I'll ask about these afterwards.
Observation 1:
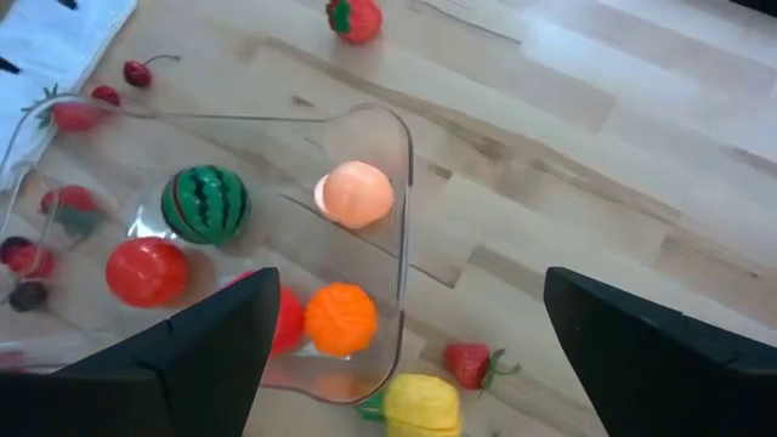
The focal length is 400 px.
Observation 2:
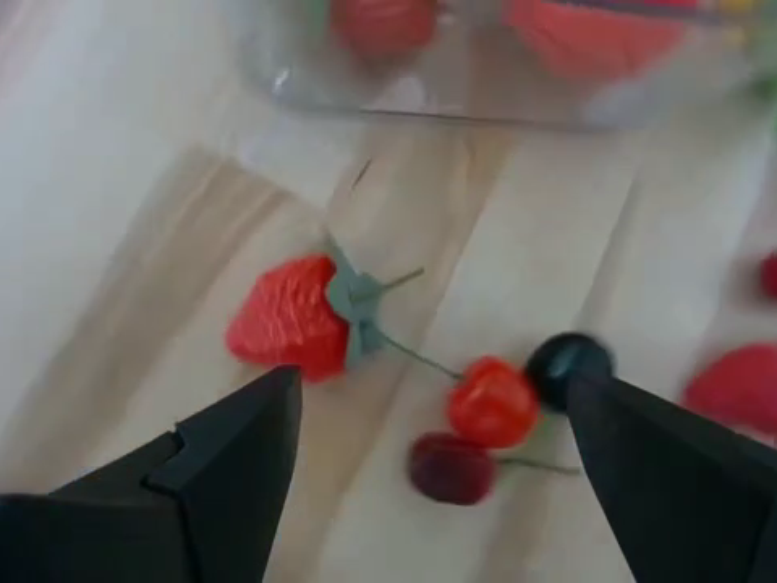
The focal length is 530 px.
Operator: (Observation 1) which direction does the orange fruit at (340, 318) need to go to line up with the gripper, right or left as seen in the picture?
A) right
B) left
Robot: A
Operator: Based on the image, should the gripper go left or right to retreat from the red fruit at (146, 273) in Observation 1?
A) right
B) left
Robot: A
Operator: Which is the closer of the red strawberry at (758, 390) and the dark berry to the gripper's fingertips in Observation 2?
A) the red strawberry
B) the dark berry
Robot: B
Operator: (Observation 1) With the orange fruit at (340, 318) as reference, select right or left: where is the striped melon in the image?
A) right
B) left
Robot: B
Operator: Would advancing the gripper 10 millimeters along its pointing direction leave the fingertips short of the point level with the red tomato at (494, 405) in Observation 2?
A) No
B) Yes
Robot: B
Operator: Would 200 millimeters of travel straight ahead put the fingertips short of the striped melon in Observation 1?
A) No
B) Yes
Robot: A
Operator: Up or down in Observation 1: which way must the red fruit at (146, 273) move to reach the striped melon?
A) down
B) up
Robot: B
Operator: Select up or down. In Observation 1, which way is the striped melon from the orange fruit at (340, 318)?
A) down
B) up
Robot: B
